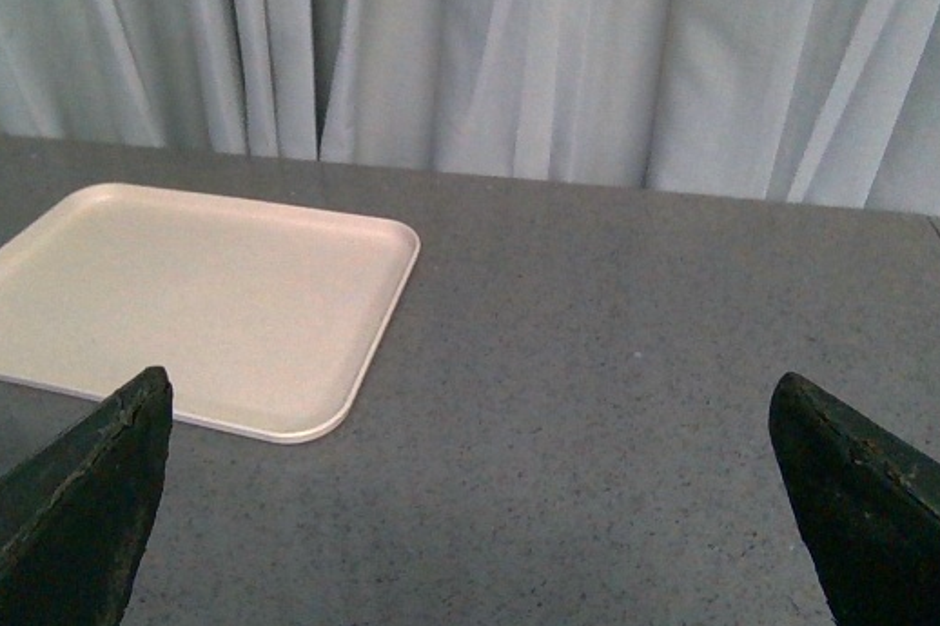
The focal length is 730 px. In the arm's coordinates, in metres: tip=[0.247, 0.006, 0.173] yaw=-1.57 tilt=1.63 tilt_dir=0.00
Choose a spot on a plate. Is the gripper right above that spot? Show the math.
Plate: pixel (178, 302)
Spot straight below the gripper: below the image
Error right in the image ~ -0.178 m
Error up in the image ~ 0.356 m
Image right, in the arm's axes = (cos(yaw), sin(yaw)) = (cos(-1.57), sin(-1.57)) = (0.001, -1.000)
Image up, in the arm's axes = (-sin(yaw), cos(yaw)) = (1.000, 0.001)
Move = error right * image right + error up * image up = -0.178 * (0.001, -1.000) + 0.356 * (1.000, 0.001) = (0.356, 0.178) m
New position = tip + move = (0.247, 0.006) + (0.356, 0.178) = (0.603, 0.184) m
Length of the move = sqrt(0.356**2 + 0.178**2) = 0.398 m
Lined up (within 0.02 m)? 0.398 >= 0.02, so no
